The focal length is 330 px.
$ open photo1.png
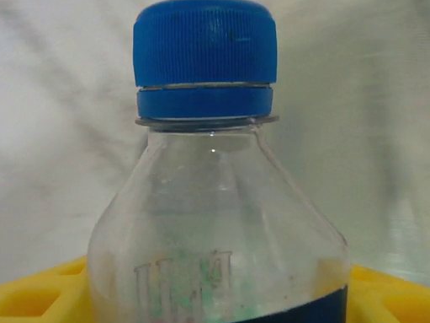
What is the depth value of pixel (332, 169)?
about 43.0 centimeters
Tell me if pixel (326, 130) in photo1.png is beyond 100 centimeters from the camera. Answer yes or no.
no
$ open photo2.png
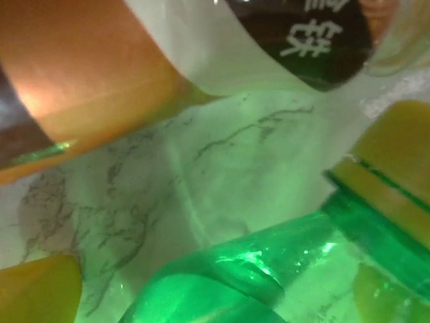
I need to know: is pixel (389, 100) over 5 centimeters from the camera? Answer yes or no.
yes
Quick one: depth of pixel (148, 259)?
about 9.2 centimeters
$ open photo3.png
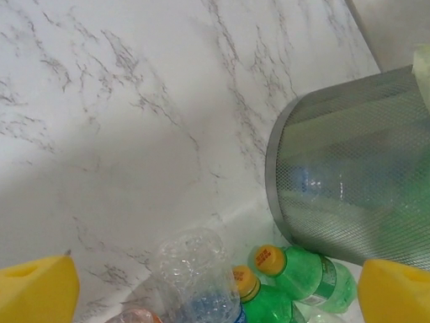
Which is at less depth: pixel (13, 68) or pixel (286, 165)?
pixel (13, 68)
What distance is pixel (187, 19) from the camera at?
about 32.2 centimeters
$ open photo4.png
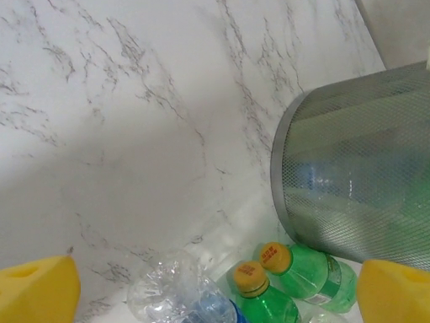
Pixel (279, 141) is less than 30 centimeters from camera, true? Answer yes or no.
no
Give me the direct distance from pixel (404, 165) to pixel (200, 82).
about 19.0 centimeters
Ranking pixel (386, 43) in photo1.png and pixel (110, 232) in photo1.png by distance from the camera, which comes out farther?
pixel (386, 43) in photo1.png
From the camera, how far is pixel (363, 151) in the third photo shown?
about 28.8 centimeters
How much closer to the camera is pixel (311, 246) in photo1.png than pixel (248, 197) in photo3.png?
30.1 centimeters
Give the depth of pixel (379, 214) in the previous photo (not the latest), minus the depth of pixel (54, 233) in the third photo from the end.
19.2 centimeters
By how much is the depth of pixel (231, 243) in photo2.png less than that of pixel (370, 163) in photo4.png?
19.7 centimeters
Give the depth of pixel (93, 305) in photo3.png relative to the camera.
about 25.8 centimeters
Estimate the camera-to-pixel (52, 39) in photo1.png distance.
about 33.8 centimeters
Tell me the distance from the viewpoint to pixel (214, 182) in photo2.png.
about 8.5 centimeters
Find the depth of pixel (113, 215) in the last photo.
about 25.9 centimeters
